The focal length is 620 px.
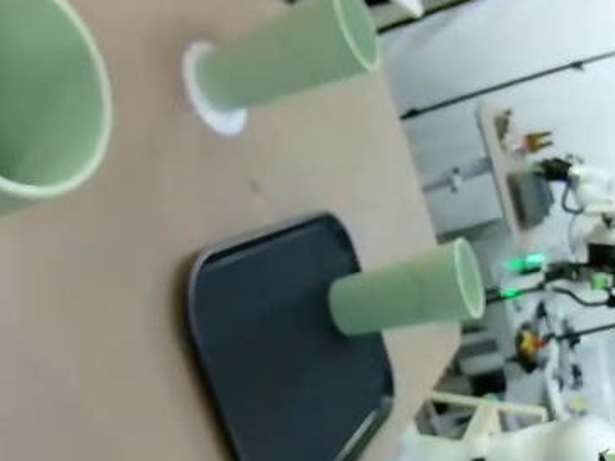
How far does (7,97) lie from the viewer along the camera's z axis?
0.797ft

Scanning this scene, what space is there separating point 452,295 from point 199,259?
10.59 inches

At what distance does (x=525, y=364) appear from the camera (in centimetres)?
231.7

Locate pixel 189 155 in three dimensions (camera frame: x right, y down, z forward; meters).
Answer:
(-0.105, -0.066, 0.541)

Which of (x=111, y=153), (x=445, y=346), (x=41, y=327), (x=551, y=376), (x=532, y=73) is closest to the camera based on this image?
(x=41, y=327)

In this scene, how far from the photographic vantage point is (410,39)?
9.000ft

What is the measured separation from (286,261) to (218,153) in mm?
136

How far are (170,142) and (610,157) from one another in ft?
8.473

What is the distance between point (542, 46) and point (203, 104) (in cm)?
239.3

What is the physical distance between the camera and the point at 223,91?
22.63 inches

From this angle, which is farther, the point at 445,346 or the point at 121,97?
the point at 445,346

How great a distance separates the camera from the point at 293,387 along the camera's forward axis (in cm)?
58.9

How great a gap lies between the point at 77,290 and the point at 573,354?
98.68 inches

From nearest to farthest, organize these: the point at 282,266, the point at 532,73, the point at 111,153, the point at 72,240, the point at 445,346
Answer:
1. the point at 72,240
2. the point at 111,153
3. the point at 282,266
4. the point at 445,346
5. the point at 532,73

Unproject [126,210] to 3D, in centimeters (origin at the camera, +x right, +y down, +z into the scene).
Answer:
(-13.7, -1.6, 45.7)

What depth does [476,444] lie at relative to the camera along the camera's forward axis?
97.8 cm

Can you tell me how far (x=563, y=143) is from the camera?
2654mm

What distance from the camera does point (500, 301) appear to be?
2.271 meters

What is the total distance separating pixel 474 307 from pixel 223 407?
0.316 metres

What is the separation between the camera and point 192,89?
1.860 ft

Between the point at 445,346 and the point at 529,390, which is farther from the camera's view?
the point at 529,390

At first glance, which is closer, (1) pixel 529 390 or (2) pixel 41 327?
(2) pixel 41 327

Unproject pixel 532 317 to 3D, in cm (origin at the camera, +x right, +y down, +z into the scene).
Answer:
(92.1, 35.5, 241.0)
